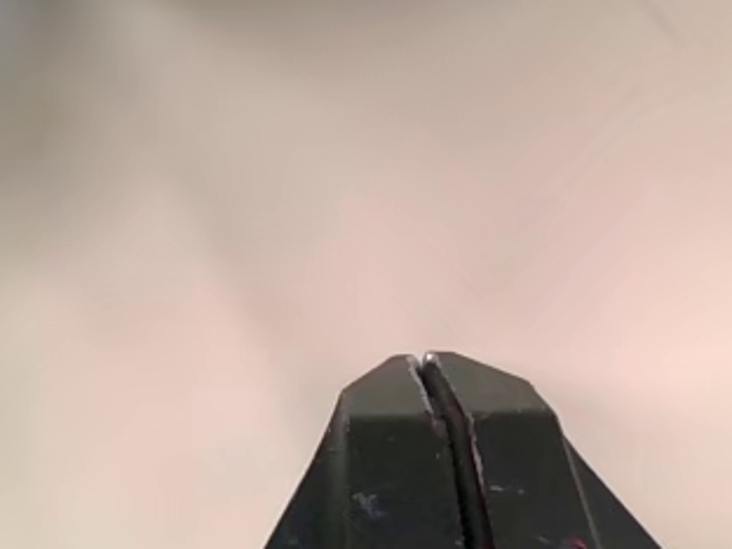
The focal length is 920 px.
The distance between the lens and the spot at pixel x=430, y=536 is 0.066 m.
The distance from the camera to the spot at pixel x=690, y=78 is 0.108 m.
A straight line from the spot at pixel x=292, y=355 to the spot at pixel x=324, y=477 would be 0.034 m long.
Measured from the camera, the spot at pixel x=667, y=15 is 0.108 m away.
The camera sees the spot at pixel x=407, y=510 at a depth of 0.068 m.
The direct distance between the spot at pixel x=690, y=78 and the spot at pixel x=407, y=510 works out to 0.067 m.
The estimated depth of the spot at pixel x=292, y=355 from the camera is 0.104 m.
